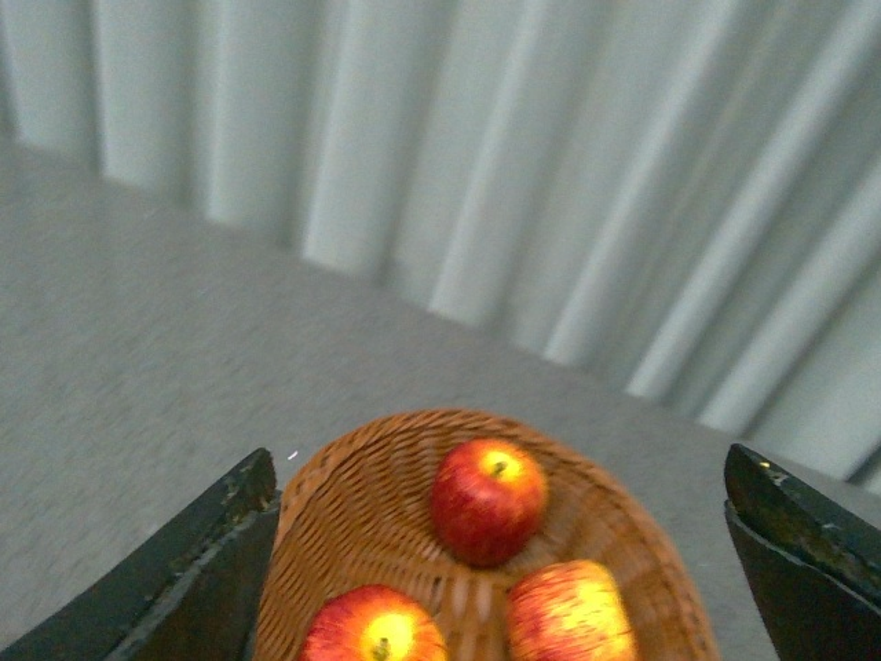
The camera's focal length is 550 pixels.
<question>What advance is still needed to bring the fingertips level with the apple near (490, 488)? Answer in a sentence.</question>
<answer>Moving straight along its axis, the tool tip reaches the level of the apple near (490, 488) after 0.152 m.</answer>
